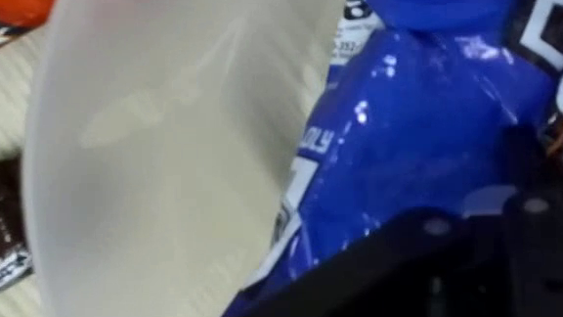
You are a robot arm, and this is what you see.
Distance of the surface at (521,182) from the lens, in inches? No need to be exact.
5 in or so.
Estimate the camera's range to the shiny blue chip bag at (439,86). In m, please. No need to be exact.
Roughly 0.14 m.
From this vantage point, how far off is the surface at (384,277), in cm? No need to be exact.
About 11 cm from the camera.
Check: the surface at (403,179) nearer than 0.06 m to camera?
no
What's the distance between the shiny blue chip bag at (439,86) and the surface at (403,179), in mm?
Somewhere around 21 mm.
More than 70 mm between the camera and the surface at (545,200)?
yes
